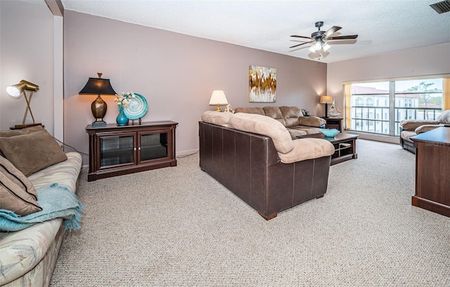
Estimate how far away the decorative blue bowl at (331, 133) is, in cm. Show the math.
Opposite edges: (320, 131), (340, 131)
Real span ≈ 35.2 cm
Apparent span = 340 - 320 = 20 px
Focal length ≈ 220 px
Distance = focal length · real span / apparent span = 220 · 35.2 / 20 = 387.2 cm
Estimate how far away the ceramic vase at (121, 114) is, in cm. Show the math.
Opposite edges: (122, 105), (118, 125)
Real span ≈ 32.7 cm
Apparent span = √((122 - 118)² + (125 - 105)²) = 20 px
Distance = focal length · real span / apparent span = 220 · 32.7 / 20 = 359.7 cm
